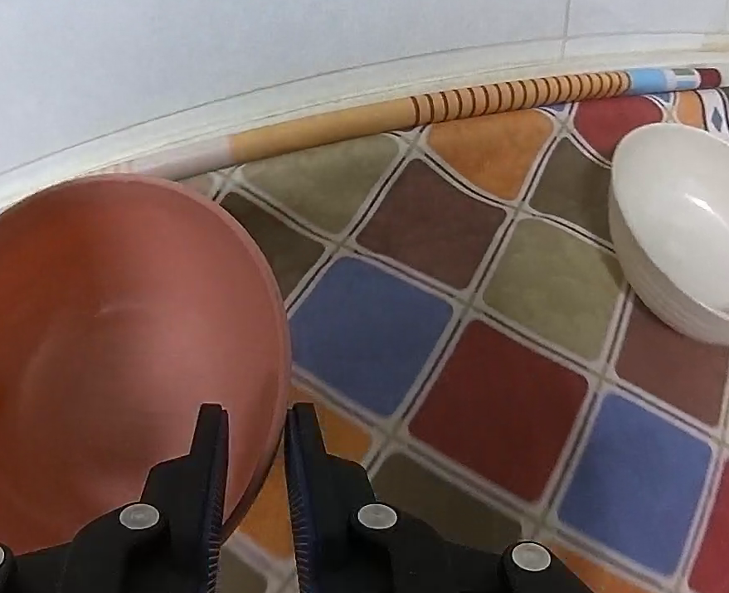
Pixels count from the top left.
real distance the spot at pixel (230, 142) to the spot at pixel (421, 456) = 0.179 m
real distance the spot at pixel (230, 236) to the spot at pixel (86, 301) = 0.061 m
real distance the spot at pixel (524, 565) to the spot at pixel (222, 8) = 0.250 m
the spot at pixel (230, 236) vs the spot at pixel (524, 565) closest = the spot at pixel (524, 565)
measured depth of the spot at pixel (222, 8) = 0.215 m
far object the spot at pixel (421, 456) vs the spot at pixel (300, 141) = the spot at pixel (300, 141)
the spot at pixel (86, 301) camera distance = 0.146 m
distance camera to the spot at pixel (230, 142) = 0.251 m
